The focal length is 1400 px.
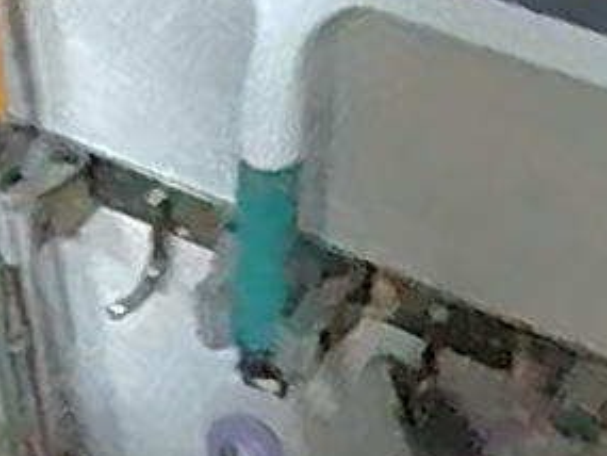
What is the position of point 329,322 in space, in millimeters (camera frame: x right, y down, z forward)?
(9, 33, 486)

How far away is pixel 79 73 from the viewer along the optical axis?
488 mm

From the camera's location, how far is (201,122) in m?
0.48

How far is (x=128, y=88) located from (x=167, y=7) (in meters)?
0.04

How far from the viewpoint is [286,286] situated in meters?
0.48

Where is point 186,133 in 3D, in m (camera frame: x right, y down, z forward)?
(-0.041, -0.033, 0.489)

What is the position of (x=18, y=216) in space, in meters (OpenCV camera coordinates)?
(-0.101, -0.004, 0.496)

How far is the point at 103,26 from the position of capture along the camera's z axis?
470 millimetres

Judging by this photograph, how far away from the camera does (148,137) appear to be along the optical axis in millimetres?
499

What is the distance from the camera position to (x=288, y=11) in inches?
15.13

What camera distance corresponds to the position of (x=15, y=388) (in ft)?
1.93

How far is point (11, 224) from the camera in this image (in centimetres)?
49.8

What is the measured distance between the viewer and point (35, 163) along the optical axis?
516 mm
